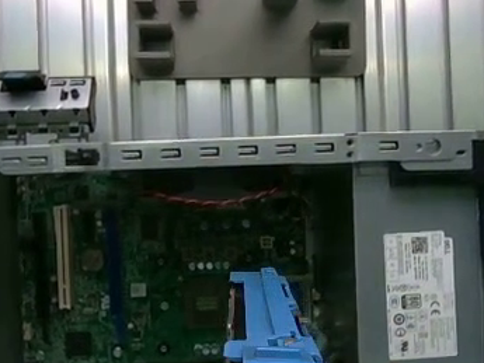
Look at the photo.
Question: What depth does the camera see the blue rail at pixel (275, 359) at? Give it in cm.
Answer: 13.1 centimeters

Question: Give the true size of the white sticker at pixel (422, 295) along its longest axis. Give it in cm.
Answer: 7.8 centimeters

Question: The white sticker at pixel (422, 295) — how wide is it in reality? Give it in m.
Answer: 0.042 meters

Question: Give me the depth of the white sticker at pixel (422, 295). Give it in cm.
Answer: 33.8 centimeters

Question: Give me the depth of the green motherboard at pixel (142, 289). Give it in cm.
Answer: 47.0 centimeters

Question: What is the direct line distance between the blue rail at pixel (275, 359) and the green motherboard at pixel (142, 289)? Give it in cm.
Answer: 35.4 centimeters

